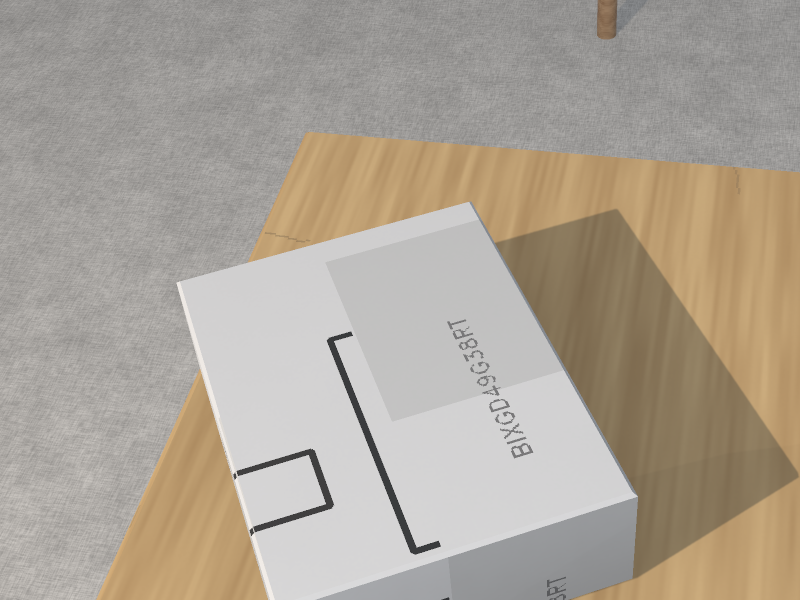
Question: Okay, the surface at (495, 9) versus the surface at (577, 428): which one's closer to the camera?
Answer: The surface at (577, 428)

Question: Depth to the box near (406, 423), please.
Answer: 26.7cm

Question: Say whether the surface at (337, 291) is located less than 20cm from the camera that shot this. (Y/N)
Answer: N

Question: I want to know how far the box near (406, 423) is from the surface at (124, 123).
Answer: 171.2cm

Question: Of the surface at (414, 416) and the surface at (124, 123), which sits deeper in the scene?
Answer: The surface at (124, 123)

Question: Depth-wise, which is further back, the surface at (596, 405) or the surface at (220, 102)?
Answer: The surface at (220, 102)

